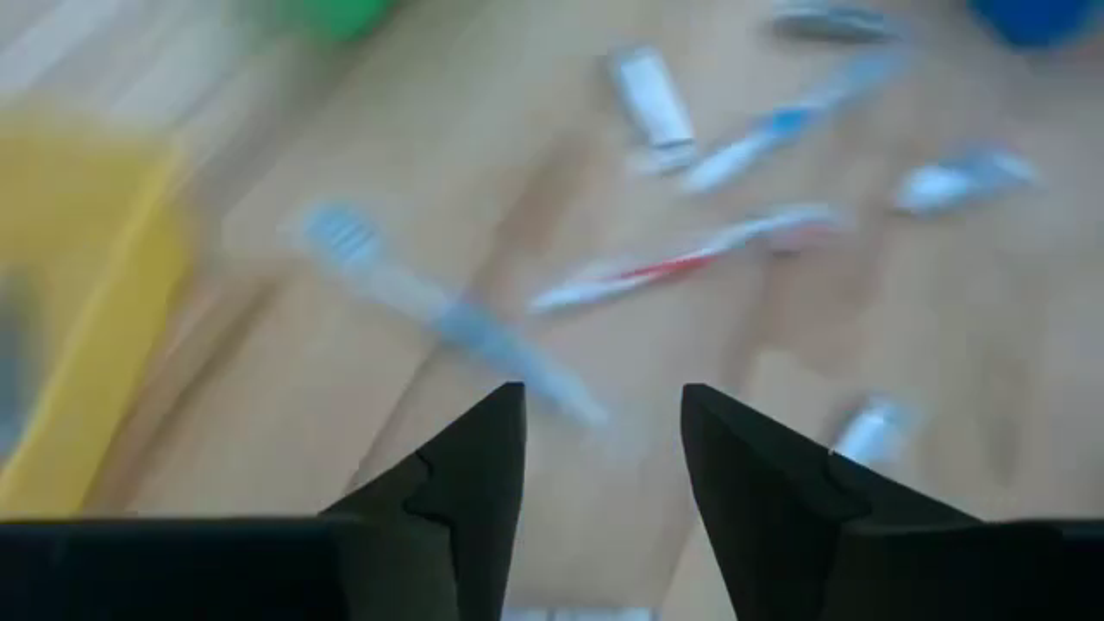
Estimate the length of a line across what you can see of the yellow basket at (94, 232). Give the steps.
Actual size ≈ 13.2 cm
Edges: (95, 126), (95, 475)
Apparent size = 475 − 126 = 349 px
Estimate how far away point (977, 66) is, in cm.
36.1
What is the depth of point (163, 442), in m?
0.223
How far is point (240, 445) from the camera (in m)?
0.227
